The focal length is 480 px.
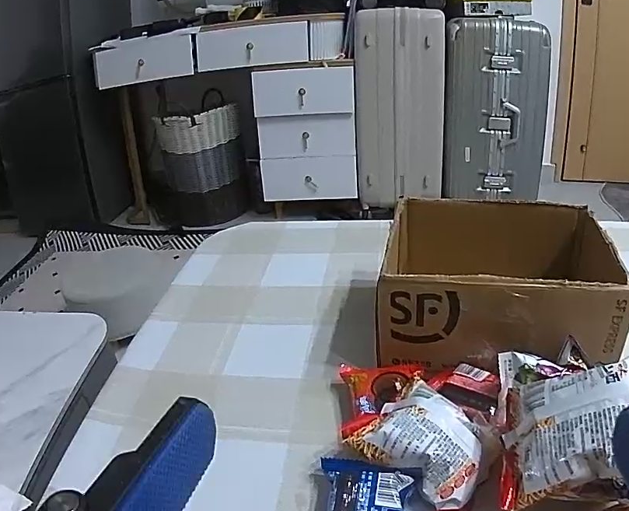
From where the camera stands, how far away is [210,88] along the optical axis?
219.7cm

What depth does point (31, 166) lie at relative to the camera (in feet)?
7.634

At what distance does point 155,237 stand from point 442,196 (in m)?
1.382

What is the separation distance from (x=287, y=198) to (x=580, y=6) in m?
1.964

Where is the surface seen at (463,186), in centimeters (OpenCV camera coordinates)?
(65.2, -31.1, 202.7)

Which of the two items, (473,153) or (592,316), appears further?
(473,153)

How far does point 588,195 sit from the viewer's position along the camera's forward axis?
7.706 ft

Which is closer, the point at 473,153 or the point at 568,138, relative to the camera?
the point at 473,153

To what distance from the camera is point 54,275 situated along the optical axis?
201.5 cm

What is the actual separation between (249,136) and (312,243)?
165.0cm

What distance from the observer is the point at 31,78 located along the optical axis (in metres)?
2.084

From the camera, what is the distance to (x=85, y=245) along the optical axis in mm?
2259

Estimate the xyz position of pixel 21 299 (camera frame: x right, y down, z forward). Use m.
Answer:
(-1.337, 0.179, 1.852)

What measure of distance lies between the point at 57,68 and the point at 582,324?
2.488 metres

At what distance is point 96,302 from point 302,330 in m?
1.175

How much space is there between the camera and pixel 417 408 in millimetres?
350

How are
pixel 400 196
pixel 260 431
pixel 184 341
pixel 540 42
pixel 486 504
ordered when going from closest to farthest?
pixel 486 504 → pixel 260 431 → pixel 184 341 → pixel 540 42 → pixel 400 196

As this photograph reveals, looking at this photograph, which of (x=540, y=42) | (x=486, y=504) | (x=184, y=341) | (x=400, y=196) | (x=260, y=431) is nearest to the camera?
(x=486, y=504)

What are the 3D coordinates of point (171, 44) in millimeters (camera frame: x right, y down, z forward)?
(-679, -926, 1938)

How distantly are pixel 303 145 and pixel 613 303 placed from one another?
186.3cm

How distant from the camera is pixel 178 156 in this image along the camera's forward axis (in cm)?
218.3

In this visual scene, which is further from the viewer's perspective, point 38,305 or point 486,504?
point 38,305

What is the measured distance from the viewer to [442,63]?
70.73 inches
